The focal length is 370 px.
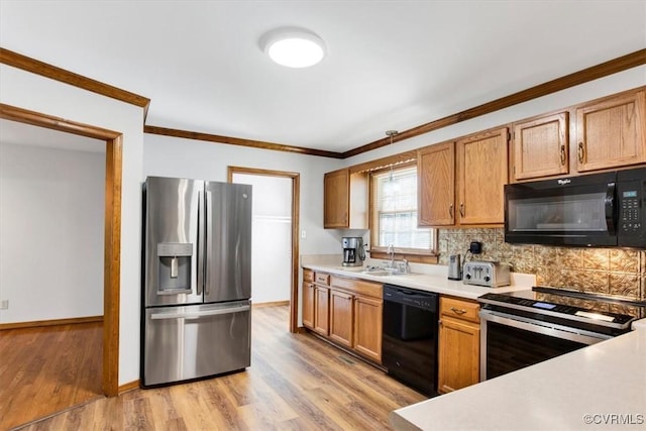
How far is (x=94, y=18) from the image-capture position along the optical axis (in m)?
1.95

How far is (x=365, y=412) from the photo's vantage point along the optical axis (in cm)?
268

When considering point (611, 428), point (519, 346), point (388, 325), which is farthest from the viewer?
point (388, 325)

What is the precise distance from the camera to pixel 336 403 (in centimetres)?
282

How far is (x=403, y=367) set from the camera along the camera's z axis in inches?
124

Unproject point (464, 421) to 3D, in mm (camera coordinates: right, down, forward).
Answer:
(282, 409, 729)

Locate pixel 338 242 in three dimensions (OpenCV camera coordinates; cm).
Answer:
(22, 38, 516)

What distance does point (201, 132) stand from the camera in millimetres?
4180

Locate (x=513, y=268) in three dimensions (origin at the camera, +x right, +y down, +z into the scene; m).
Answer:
(1.54, 0.43, 2.97)

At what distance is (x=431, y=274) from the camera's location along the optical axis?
3730mm

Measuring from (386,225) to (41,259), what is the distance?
15.1 ft

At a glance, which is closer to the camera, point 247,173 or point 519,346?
point 519,346

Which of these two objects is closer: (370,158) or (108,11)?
(108,11)

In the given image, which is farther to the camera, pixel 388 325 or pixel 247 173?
pixel 247 173

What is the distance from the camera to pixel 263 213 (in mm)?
6543

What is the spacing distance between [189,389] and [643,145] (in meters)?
3.59

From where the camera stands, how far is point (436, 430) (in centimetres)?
70

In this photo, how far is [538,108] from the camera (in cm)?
280

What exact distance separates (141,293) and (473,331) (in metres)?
2.66

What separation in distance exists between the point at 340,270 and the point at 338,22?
2.73 meters

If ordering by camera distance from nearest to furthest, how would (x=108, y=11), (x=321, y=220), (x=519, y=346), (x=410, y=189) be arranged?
(x=108, y=11) < (x=519, y=346) < (x=410, y=189) < (x=321, y=220)

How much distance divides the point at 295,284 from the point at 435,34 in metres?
3.52

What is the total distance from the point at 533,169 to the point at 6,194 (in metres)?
6.00
